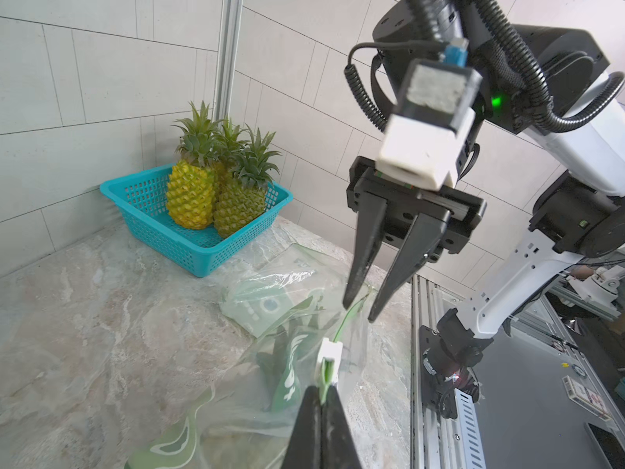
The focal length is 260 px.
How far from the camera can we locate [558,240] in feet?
1.142

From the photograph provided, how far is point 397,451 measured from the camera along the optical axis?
1.320ft

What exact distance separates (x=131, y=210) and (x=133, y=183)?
0.099 meters

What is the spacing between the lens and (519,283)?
39.1cm

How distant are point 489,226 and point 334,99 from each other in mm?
525

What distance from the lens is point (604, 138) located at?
24.8 cm

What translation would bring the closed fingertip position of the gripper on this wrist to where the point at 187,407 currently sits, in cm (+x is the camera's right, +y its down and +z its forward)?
(-17.8, 17.4, 27.3)

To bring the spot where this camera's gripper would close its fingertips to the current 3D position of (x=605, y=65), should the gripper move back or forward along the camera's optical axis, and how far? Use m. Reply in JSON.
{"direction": "forward", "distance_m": 0.110}

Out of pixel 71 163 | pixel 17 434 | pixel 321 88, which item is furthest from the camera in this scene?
pixel 321 88

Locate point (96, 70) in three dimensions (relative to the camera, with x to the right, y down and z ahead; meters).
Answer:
(-0.352, -0.252, 0.458)

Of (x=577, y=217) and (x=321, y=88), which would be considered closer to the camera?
(x=577, y=217)

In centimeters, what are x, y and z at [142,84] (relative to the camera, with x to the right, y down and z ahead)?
(-32.7, -27.1, 53.5)

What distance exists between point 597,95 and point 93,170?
2.367ft

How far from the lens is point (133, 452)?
1.027 feet

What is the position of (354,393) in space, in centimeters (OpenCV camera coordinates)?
(7.7, 26.9, 45.7)

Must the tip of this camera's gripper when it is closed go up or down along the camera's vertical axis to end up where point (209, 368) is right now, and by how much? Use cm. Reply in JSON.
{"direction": "down", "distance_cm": 14.5}

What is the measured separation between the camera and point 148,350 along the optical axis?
40.8 centimetres

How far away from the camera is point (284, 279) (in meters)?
0.604

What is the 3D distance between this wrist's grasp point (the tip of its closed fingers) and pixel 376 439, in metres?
0.421

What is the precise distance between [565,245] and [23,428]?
70.5 centimetres

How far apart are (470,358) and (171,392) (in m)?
0.506

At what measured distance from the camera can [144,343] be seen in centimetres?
41.4

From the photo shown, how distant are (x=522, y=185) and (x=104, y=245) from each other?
37.13 inches

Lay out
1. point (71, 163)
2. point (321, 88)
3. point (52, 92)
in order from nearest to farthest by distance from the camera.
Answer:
point (52, 92)
point (71, 163)
point (321, 88)

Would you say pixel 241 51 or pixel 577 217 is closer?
pixel 577 217

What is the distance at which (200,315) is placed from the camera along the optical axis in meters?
0.479

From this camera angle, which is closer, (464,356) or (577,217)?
(577,217)
